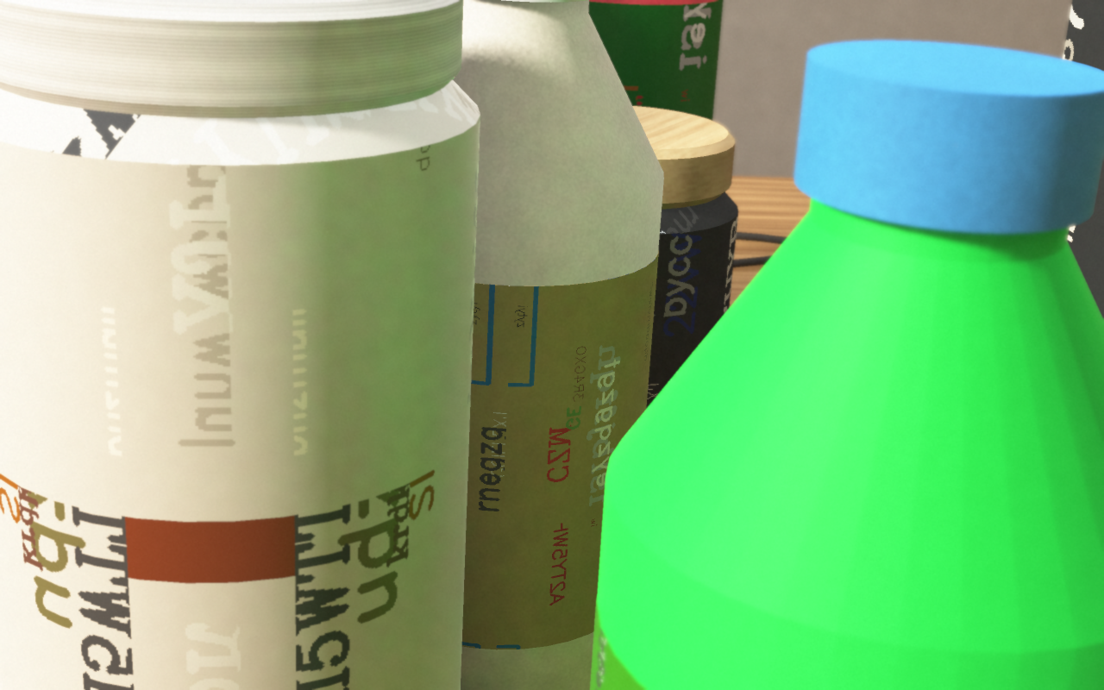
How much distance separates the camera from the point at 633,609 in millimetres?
158

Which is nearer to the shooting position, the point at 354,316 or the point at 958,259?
the point at 958,259

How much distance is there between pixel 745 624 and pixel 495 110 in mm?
154

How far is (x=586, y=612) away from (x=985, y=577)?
0.18 meters

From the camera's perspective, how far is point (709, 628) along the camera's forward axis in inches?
5.80

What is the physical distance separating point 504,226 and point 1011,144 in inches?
5.81

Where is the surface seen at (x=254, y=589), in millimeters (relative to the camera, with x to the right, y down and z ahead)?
(-43, 35, 219)

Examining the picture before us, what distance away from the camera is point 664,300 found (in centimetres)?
37.6

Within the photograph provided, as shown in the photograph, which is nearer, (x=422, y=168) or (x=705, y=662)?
(x=705, y=662)

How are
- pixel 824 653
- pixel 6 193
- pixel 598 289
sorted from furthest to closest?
pixel 598 289 > pixel 6 193 > pixel 824 653

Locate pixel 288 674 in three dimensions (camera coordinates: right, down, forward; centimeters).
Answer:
(-3.9, 4.9, 22.6)

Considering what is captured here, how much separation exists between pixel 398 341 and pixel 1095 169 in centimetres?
10.6

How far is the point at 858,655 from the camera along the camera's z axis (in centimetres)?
13.9

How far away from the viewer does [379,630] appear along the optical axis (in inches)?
9.18

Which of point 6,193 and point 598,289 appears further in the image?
point 598,289

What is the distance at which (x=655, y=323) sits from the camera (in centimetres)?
37.8

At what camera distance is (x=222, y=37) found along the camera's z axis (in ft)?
0.64

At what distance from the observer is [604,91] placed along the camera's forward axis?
0.943 feet

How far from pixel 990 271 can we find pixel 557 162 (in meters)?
0.14

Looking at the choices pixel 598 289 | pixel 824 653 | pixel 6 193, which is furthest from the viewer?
pixel 598 289

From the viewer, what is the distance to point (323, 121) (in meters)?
0.20

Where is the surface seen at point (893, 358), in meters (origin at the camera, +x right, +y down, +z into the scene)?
(0.032, 0.001, 0.144)

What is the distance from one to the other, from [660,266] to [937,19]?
3.62 m
